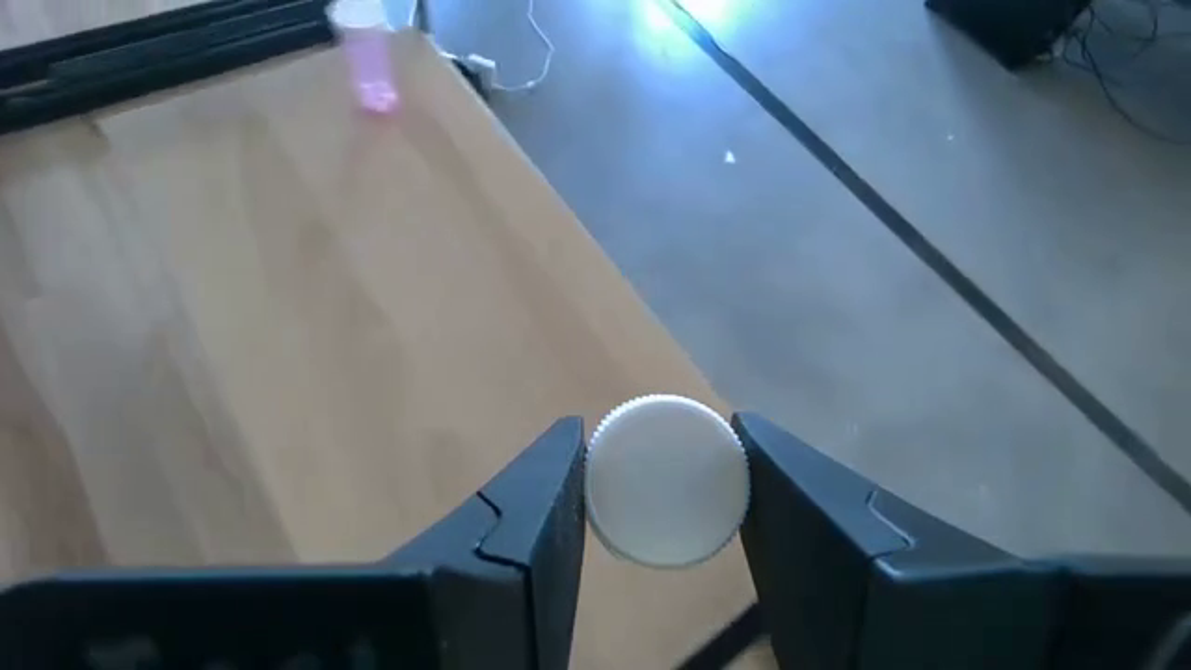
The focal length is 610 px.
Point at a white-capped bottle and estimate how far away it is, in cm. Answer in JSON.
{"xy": [669, 482], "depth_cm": 9.3}
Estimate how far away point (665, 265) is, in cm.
158.3
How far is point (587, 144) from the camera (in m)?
1.762
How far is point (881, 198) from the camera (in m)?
1.839
